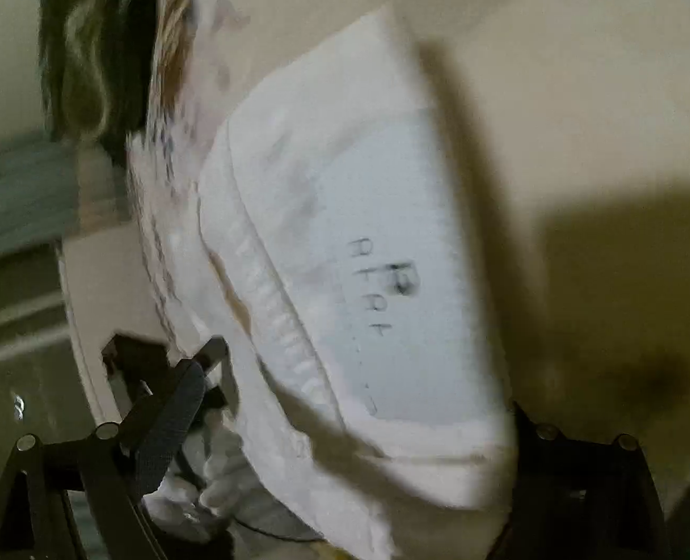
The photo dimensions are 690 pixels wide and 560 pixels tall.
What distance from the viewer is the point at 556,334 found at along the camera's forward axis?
0.074 m

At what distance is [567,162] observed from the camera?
6.0cm

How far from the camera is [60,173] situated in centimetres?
132.6

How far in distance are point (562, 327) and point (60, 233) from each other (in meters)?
2.046

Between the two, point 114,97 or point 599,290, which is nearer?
point 599,290

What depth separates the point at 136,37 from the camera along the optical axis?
13.32 inches

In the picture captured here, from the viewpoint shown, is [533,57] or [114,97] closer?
[533,57]

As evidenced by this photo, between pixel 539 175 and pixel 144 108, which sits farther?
pixel 144 108

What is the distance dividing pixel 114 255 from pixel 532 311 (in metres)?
1.943

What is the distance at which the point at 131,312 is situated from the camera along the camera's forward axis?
145.7cm

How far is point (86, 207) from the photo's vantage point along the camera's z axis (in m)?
1.369

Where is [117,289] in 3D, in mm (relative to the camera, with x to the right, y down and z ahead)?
(-1223, 59, 1450)

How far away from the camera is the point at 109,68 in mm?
346

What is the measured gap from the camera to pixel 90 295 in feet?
4.636

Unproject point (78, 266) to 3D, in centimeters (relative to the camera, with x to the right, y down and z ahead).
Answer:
(-149.1, -7.1, 137.8)

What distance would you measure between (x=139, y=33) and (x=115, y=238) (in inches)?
60.41

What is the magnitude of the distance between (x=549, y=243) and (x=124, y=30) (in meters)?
0.603

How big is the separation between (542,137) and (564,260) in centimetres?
3.1

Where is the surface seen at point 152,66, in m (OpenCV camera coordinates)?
(-0.335, -0.379, 0.407)

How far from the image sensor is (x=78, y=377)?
1446 mm
